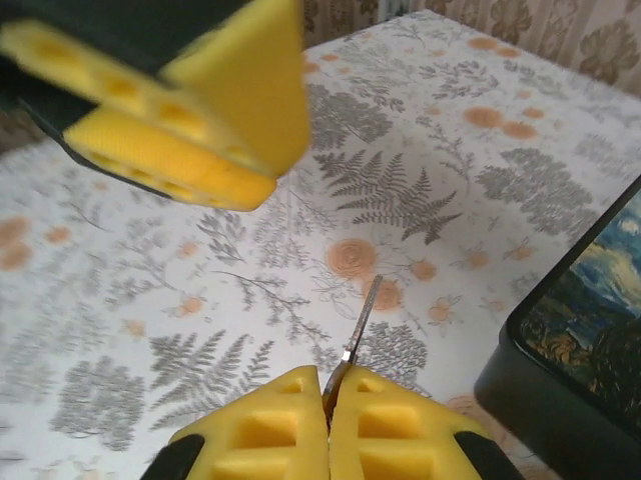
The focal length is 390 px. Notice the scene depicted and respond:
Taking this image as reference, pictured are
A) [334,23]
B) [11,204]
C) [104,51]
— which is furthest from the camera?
[334,23]

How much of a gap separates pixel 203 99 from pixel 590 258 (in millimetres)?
206

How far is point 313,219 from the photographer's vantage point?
34.9 centimetres

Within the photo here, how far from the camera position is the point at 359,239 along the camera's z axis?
0.330 meters

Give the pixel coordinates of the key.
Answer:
(359, 319)

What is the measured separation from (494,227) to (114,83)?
0.311 m

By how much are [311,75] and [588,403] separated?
478 mm

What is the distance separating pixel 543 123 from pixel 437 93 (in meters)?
0.123

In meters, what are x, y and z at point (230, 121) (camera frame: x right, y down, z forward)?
(-0.019, -0.024, 0.080)

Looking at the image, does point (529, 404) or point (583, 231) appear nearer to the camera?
point (529, 404)

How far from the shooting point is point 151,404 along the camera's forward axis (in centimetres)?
25.4

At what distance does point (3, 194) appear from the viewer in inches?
16.14

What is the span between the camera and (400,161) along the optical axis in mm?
390

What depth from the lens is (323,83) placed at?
50.3cm

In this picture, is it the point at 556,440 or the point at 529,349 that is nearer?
the point at 529,349

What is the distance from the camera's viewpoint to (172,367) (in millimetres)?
270

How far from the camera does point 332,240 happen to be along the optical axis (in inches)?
13.06

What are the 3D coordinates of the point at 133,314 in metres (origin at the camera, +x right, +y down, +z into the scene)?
(-0.147, 0.058, 0.300)
